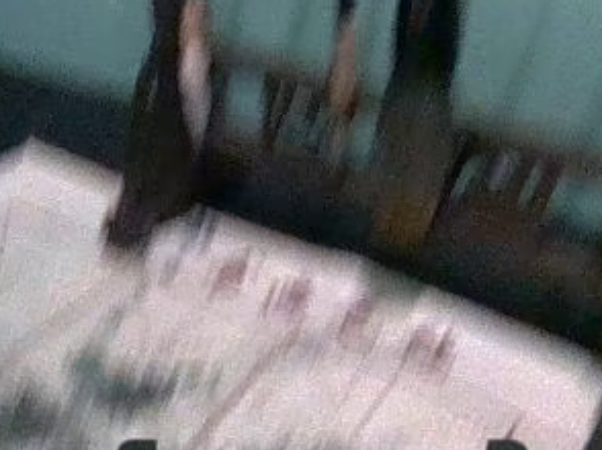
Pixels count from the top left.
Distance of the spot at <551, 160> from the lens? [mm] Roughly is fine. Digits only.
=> 298
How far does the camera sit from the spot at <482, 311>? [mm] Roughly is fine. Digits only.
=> 371
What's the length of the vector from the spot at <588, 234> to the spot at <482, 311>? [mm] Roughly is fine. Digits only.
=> 95
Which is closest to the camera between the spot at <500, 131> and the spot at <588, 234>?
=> spot at <500, 131>
